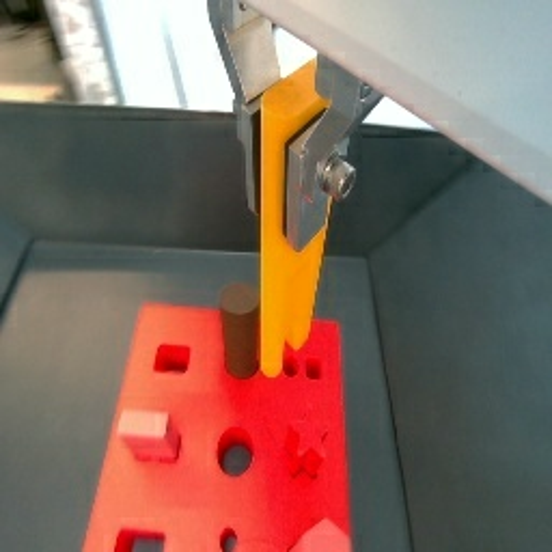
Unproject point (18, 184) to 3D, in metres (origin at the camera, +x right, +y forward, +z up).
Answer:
(-0.326, 0.432, 0.089)

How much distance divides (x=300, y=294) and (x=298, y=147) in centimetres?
8.6

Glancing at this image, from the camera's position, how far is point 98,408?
0.38 meters

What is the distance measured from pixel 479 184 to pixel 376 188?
0.12 metres

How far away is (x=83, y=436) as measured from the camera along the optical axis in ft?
1.20

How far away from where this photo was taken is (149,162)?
1.373ft

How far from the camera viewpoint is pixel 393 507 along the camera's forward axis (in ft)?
1.16

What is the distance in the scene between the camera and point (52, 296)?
442 millimetres

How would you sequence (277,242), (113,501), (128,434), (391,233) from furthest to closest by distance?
(391,233)
(113,501)
(128,434)
(277,242)

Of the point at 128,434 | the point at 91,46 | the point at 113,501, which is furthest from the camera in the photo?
the point at 91,46

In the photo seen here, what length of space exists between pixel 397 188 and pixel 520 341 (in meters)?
0.19

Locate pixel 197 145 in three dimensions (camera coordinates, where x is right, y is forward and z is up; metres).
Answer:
(-0.088, 0.409, 0.119)

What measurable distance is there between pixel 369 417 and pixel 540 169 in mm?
364

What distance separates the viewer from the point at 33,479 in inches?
13.59

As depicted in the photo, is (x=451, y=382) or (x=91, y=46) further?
(x=91, y=46)

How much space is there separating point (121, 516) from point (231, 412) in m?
0.12

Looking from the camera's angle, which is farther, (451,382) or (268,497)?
(451,382)

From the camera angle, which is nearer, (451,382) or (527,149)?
(527,149)

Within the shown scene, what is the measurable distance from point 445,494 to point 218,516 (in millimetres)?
218

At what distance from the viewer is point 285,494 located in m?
0.31

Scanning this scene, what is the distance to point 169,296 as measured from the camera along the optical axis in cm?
45.2

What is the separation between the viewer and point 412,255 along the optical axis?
0.44 m

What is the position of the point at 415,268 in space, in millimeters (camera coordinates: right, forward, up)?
(186, 429, 7)
